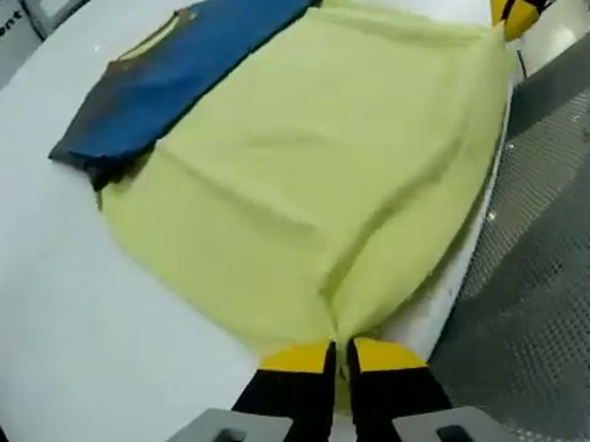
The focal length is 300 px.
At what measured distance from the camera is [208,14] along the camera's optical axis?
30.9 cm

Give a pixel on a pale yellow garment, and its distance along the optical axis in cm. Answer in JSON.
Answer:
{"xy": [313, 179], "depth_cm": 18.2}

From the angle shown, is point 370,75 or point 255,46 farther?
point 255,46

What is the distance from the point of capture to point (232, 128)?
21.6 centimetres

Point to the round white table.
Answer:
(34, 290)

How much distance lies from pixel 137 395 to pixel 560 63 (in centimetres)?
41.2

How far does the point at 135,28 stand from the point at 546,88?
1.821ft

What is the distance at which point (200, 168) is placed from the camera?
20.4 centimetres

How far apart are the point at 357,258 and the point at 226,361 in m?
0.09

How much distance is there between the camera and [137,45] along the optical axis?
0.31 m

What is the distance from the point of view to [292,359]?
0.310ft

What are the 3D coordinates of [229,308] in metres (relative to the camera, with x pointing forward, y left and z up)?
(0.161, 0.038, -0.049)

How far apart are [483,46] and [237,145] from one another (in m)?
0.22

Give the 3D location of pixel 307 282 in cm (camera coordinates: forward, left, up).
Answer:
(15.2, -0.6, -3.2)

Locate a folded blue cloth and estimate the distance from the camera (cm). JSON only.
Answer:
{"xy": [180, 75], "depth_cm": 25.6}

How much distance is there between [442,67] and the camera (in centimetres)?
20.9

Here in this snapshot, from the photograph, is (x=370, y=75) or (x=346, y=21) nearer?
(x=370, y=75)

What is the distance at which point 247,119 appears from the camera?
0.22 m

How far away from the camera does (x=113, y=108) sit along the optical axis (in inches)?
9.93

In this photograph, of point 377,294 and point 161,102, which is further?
point 161,102
